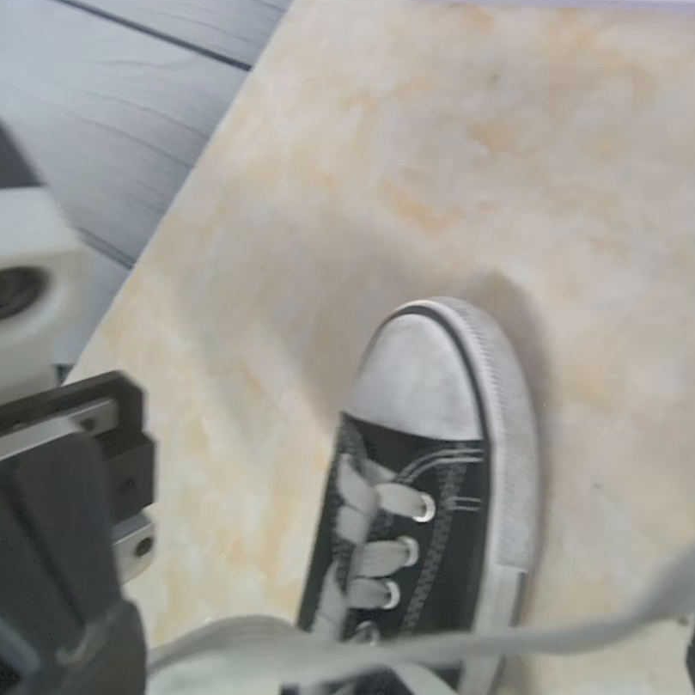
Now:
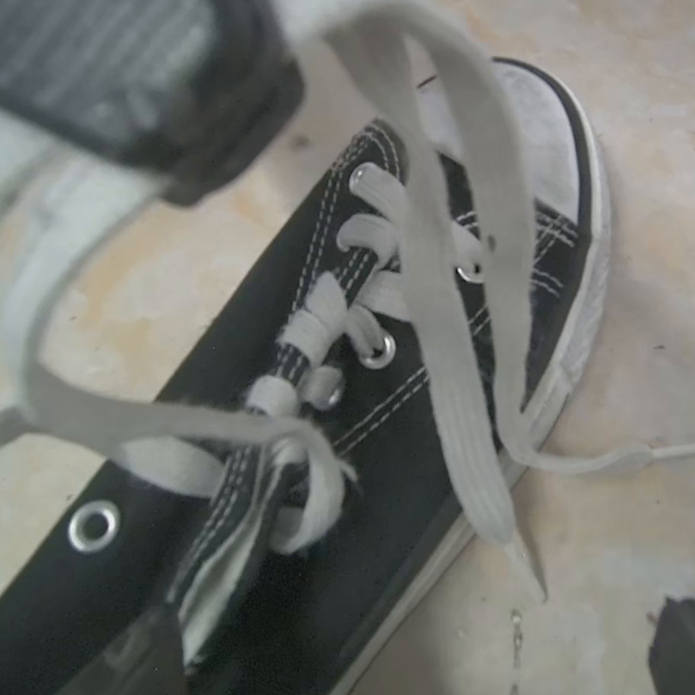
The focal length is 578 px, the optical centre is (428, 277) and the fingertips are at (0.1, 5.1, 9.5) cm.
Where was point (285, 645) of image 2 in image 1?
out of view
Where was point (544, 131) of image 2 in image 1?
[437, 372]
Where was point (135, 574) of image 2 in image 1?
out of view
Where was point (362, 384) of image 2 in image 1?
[388, 619]
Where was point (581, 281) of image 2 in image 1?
[494, 486]
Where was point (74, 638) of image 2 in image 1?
out of view
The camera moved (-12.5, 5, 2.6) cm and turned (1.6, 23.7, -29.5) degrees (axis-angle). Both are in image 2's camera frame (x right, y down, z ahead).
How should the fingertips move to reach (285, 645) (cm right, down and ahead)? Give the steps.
Same point in image 1: out of view, so can't triangulate
Estimated depth ≈ 10.4 cm
Right of the camera ≈ -2.6 cm
Down from the camera ≈ 6.2 cm
From the fingertips = (right, down, depth) - fingertips = (-2.6, 6.2, 10.4) - (0.1, 5.1, 9.5) = (-2.7, 1.1, 0.9) cm
Would the fingertips close on that exact spot? maybe
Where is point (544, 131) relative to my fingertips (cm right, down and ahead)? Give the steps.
Same point in image 1: (437, 372)
Lens distortion: small
Corrected for the turn = (437, 372) rotated by (-1.6, -23.7, 29.5) degrees = (135, 324)
Shift in x = 135 - 544 = -409 px
Pixels from centre = 135 - 428 = -293 px
Depth = (focal length × move right - pixels from centre × move ahead) / shift = (578 × (-12.5) - (-293) × 2.6) / (-409) = (-7225 - (-761.8)) / (-409) = -6463.2 / (-409) = 15.8 cm
Right of the camera ≈ 3.2 cm
Down from the camera ≈ -3.7 cm
From the fingertips = (right, down, depth) - fingertips = (3.2, -3.7, 15.8) - (0.1, 5.1, 9.5) = (3.1, -8.8, 6.3) cm
Would the fingertips close on that exact spot? no
